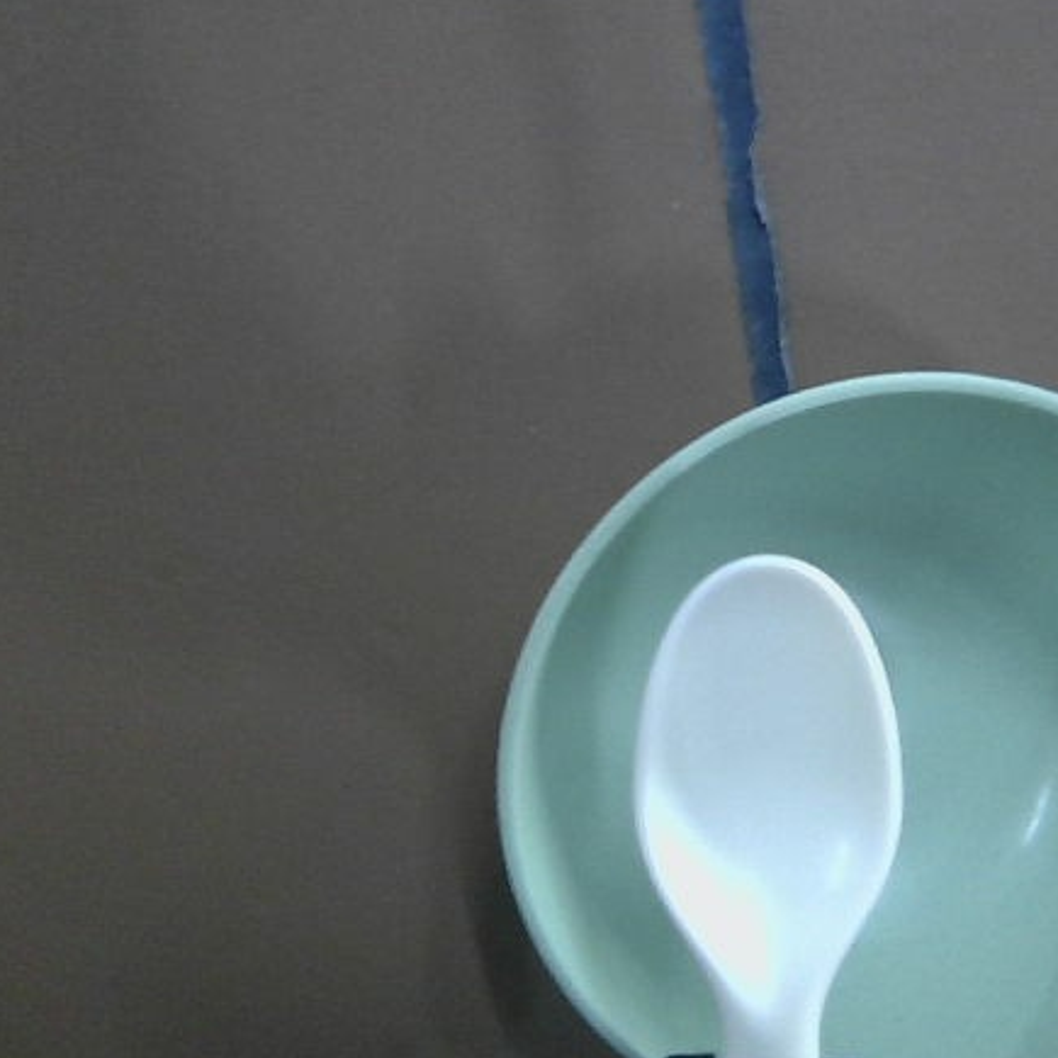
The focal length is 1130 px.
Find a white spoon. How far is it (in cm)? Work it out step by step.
Pixel: (767, 760)
Opposite edges: (638, 826), (898, 826)
Span in the image = 898 - 638 = 260 px
True span ≈ 3.5 cm
Depth = focal length × true span / span in the image = 1130 × 3.5 / 260 = 15.2 cm
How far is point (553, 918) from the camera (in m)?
0.20
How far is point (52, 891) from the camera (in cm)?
24.8
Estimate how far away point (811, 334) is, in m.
0.23
